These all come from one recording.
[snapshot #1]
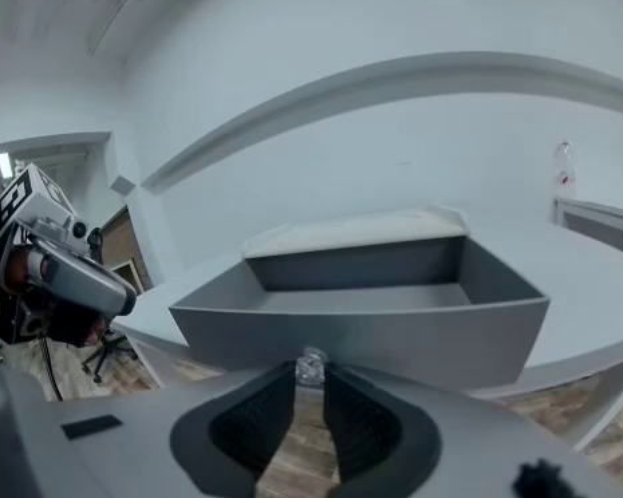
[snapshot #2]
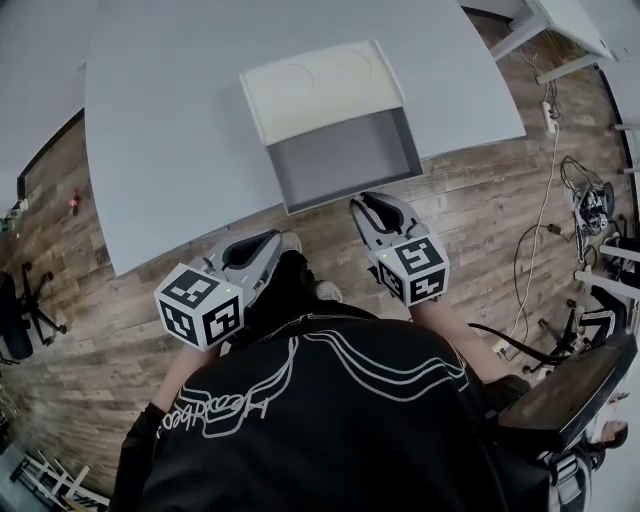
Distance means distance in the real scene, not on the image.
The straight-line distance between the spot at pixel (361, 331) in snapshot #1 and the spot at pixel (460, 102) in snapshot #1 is 126.5 centimeters.
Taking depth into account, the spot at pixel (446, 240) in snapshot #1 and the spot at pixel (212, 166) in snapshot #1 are 165.9 centimeters apart.
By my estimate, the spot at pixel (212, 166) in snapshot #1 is 141.8 centimeters from the camera.
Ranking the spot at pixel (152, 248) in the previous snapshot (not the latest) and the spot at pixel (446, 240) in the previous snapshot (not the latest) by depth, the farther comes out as the spot at pixel (152, 248) in the previous snapshot (not the latest).
